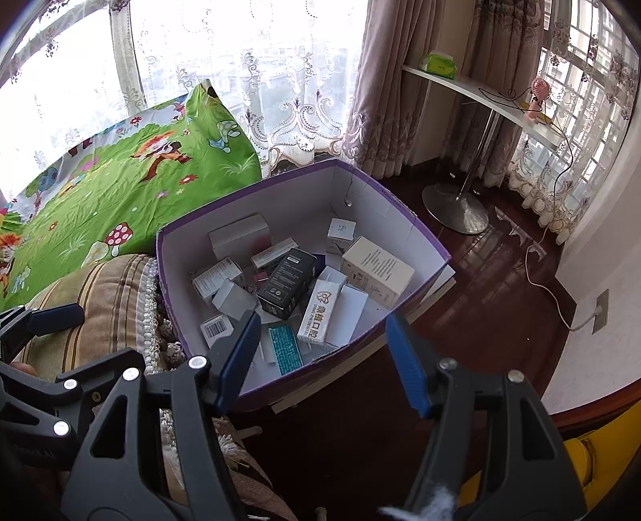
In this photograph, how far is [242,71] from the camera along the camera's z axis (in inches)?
26.34

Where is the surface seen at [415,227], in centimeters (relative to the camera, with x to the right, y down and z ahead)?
(11.9, -2.8, 30.7)

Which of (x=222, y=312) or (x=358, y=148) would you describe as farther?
(x=358, y=148)

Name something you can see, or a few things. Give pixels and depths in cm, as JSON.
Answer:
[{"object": "teal packet", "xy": [285, 348], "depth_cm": 27.3}, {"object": "beige carton", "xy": [376, 268], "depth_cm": 32.7}, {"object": "purple box", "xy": [400, 208], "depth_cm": 31.9}, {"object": "black carton", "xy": [286, 282], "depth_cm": 29.1}, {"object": "dark wooden floor", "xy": [500, 288], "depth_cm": 96.0}, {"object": "white shelf", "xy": [460, 86], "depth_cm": 65.2}]

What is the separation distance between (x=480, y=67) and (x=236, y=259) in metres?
1.565

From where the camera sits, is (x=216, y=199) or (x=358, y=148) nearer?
(x=216, y=199)

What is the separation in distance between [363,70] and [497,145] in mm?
934

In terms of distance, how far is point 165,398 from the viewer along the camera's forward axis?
0.191 ft

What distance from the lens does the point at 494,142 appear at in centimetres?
110.9

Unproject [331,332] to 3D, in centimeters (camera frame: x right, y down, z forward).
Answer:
(0.8, 9.8, 27.8)

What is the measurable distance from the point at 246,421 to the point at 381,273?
0.688 meters

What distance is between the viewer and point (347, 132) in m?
1.087

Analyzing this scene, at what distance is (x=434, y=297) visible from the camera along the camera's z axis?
365 millimetres

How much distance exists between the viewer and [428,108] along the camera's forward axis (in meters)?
1.060

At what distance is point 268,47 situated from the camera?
648mm

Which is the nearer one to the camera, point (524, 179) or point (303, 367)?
point (303, 367)

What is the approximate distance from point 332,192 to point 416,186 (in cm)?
108.8

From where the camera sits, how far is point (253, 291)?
1.108ft
